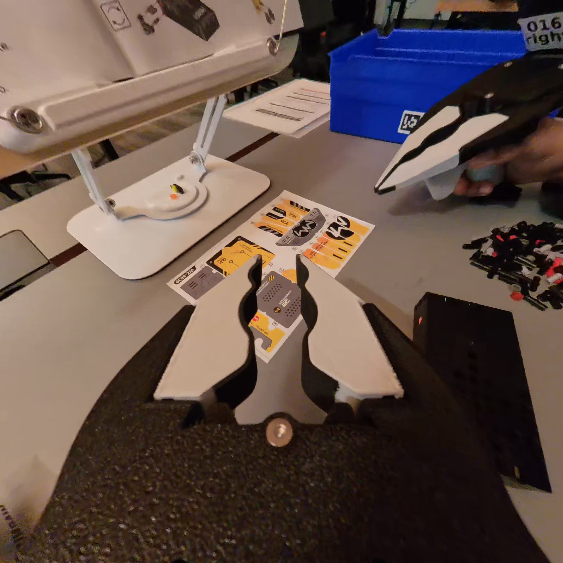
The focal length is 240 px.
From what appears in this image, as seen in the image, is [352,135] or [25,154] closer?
[25,154]

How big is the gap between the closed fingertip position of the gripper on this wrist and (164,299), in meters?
0.133

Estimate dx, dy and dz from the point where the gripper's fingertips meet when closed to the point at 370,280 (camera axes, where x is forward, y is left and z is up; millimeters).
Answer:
(70, -84, -14)

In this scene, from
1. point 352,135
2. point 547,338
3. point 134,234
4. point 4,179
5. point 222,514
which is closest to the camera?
point 222,514

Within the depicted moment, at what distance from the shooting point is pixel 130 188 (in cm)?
33.0

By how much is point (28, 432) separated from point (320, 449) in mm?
221

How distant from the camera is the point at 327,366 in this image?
0.071 metres

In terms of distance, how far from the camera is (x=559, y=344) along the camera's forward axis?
17.8cm

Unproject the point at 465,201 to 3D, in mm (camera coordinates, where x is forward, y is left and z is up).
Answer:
(286, -223, 97)

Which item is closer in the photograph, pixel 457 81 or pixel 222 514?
pixel 222 514

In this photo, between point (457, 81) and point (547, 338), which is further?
point (457, 81)

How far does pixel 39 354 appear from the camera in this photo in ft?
0.634

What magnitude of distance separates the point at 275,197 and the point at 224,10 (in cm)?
16.6

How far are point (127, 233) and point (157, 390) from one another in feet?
0.882

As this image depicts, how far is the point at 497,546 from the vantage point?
1.51 inches

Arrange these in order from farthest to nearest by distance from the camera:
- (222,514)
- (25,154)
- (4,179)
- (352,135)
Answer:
(4,179) > (352,135) > (25,154) > (222,514)

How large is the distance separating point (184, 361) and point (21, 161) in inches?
6.31

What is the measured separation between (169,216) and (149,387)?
261 millimetres

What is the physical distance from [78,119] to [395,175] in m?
0.235

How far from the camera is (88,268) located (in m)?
0.248

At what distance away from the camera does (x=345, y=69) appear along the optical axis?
1.121ft

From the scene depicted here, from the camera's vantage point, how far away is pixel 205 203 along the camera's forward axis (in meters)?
0.303

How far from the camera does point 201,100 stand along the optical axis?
18.7cm

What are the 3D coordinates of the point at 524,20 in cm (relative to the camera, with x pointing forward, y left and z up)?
(18.5, -19.0, 20.4)

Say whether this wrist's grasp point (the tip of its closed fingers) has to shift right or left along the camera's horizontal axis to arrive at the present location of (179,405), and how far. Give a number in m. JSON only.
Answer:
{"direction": "left", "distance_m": 0.026}

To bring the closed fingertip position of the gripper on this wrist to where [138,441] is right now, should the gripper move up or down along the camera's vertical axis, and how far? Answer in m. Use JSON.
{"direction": "down", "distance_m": 0.051}

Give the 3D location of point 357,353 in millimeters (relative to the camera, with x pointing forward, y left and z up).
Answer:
(75, -24, -23)
